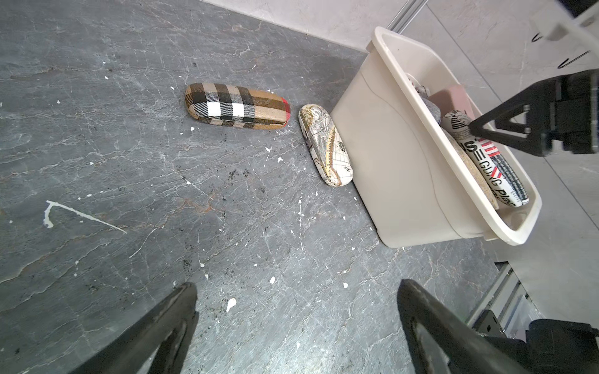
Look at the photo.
What distance along the pointing axis separates the jaws from the plaid case seen at [219, 104]? Roughly is fine. Spell it out. -> Twenty-three centimetres.
Which direction and how far sideways to align the fingertips with the plaid case seen at [219, 104]? Roughly is fine. Spell it out. -> Left by eleven centimetres.
What up/down adjustment of the end effector, in its own frame, centers it on the plaid case seen at [219, 104]? Roughly is fine. Spell it out. -> Up by four centimetres.
